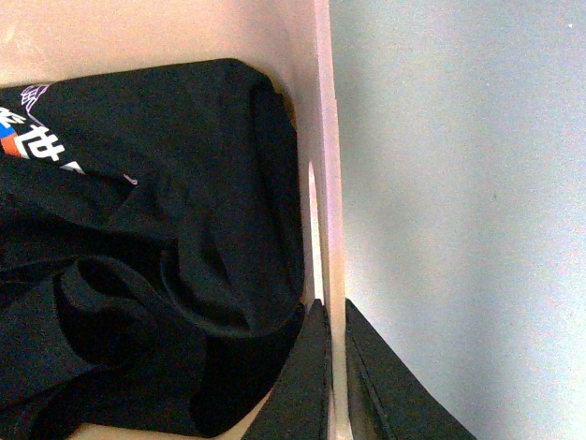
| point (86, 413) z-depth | 24.4 cm |
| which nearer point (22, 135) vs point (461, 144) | Point (22, 135) |
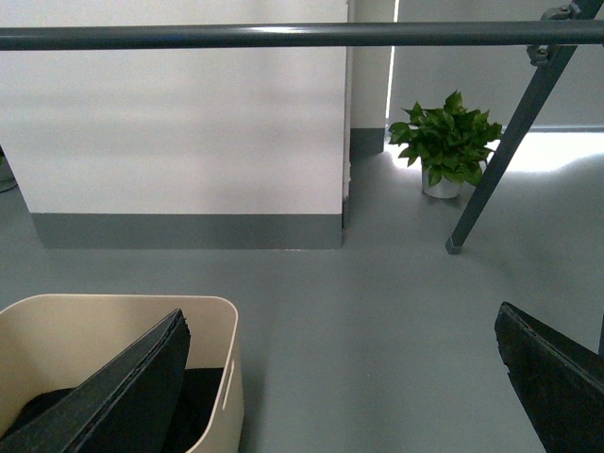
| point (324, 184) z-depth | 101.7 cm |
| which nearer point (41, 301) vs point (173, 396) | Point (173, 396) |
